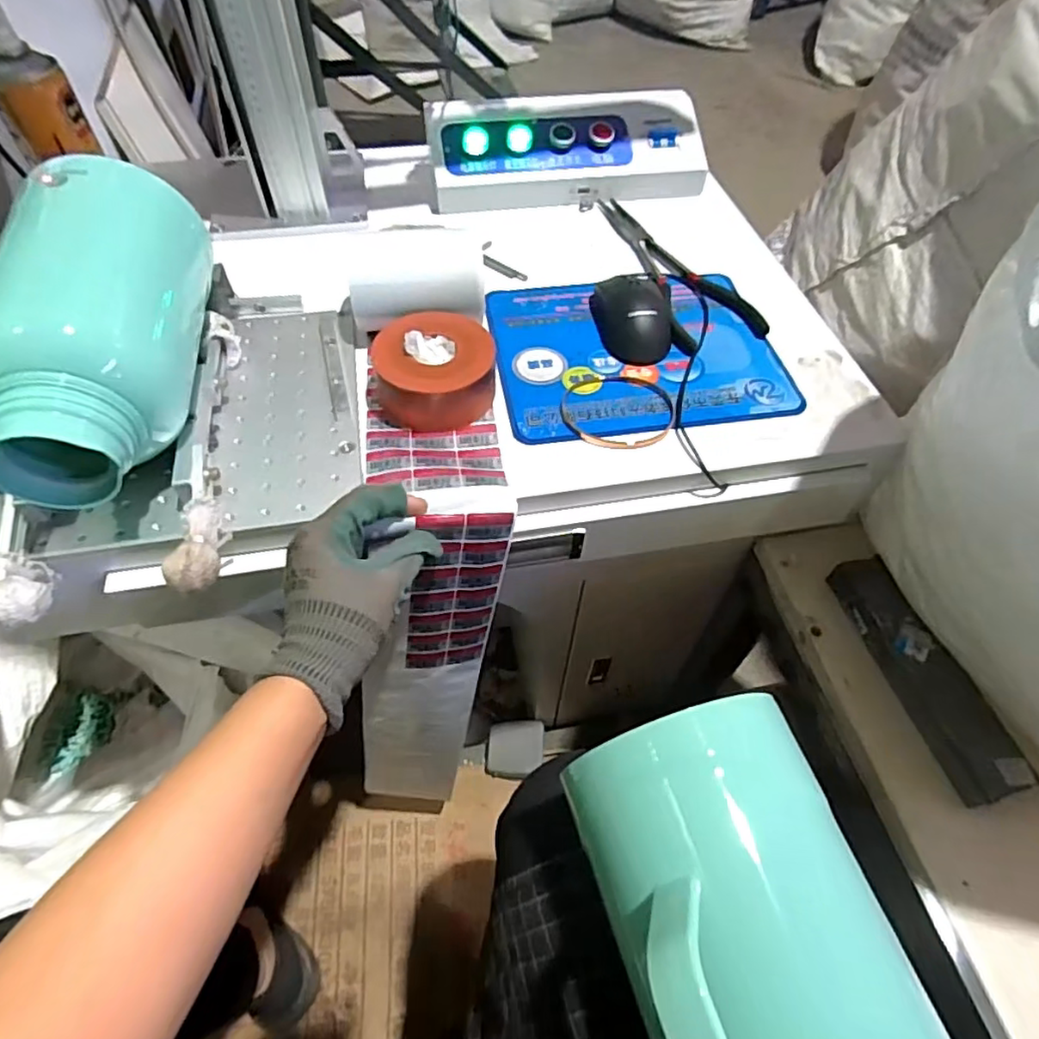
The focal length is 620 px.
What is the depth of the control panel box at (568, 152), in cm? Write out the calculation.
Edge pixels: (429, 158), (701, 138)
True span across the line of sight ≈ 31.2 cm
Span in pixels = sqrt((701 - 429)^2 + (158 - 138)^2) = 273 px
Depth = focal length * true span / span in pixels = 620 * 31.2 / 273 = 70.9 cm
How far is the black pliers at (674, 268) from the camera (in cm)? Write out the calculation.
Edge pixels: (597, 205), (768, 333)
True span across the line of sight ≈ 21.7 cm
Span in pixels = sqrt((768 - 597)^2 + (333 - 205)^2) = 214 px
Depth = focal length * true span / span in pixels = 620 * 21.7 / 214 = 62.9 cm
